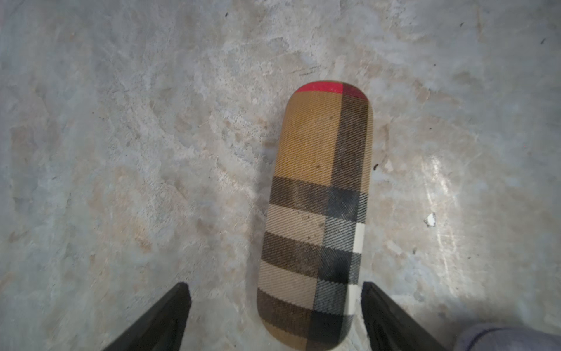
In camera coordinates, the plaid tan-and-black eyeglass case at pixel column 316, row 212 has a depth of 0.115 m.
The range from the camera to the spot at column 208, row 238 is 0.168 m.
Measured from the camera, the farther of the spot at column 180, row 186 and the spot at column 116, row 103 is the spot at column 116, row 103.
